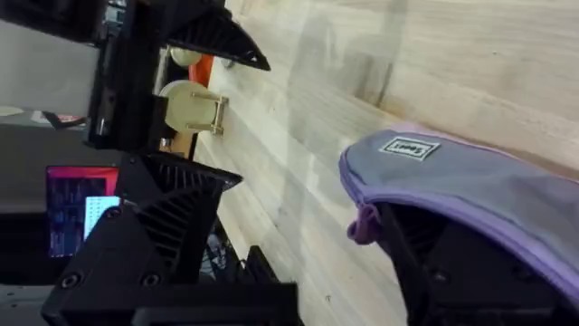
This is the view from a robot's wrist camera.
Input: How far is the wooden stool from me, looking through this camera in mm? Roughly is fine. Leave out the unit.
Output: 721
